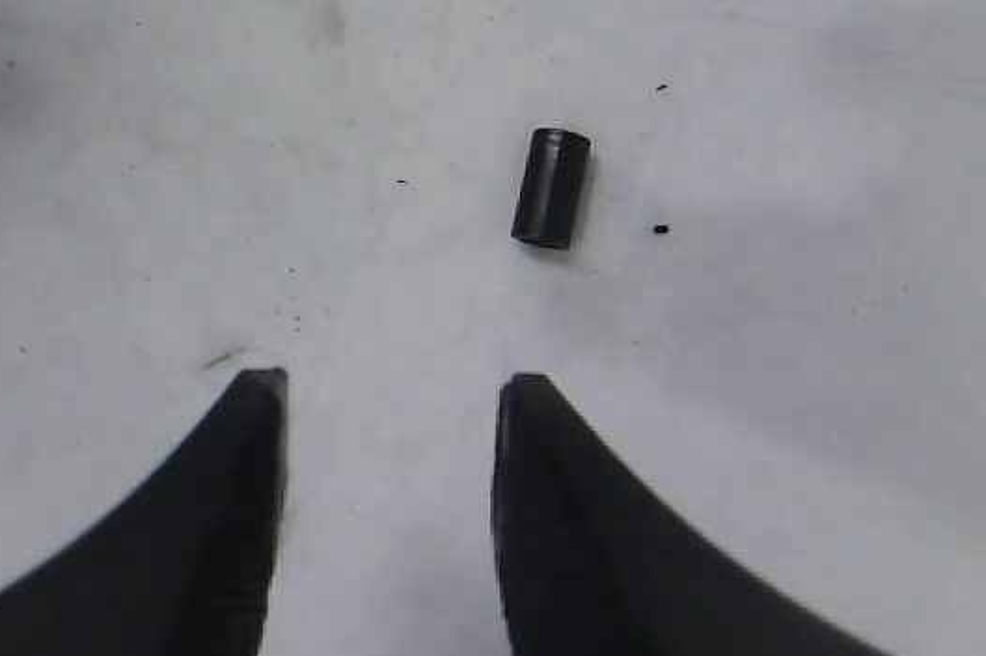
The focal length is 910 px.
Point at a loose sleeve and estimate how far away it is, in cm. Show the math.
Position in the image: (552, 185)
Endpoints: (540, 246), (565, 129)
Size in the image = √((565 − 540)² + (246 − 129)²) = 120 px
Actual size ≈ 3.6 cm
Depth = focal length × actual size ÷ size in the image = 910 × 3.6 ÷ 120 = 27.3 cm
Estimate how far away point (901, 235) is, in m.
0.274
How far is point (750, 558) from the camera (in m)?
0.263
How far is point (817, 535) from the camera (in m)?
0.262
